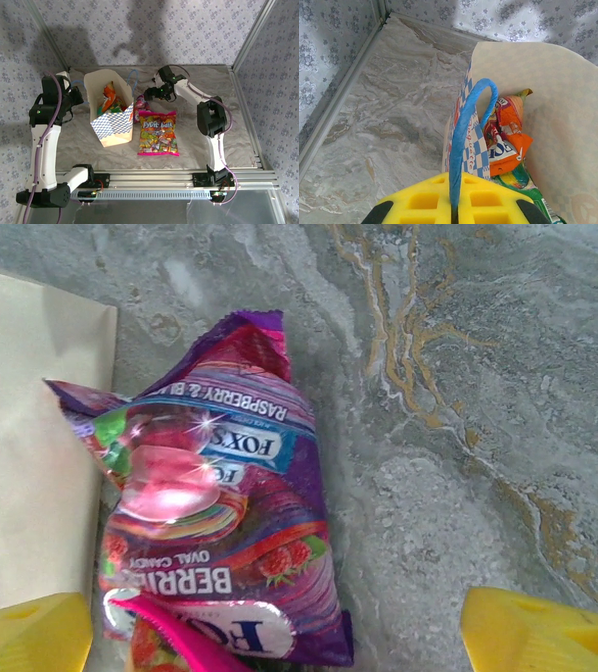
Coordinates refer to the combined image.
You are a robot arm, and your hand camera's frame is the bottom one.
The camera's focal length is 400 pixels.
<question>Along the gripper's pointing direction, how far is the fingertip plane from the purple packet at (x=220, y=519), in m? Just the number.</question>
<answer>0.068</answer>
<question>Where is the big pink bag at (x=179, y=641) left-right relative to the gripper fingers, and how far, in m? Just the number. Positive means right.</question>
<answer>-0.037</answer>
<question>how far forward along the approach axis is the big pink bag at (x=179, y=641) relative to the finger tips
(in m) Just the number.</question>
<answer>0.041</answer>
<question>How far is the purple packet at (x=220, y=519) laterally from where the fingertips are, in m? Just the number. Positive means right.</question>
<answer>-0.022</answer>
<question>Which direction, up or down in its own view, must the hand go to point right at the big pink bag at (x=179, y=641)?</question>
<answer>down</answer>
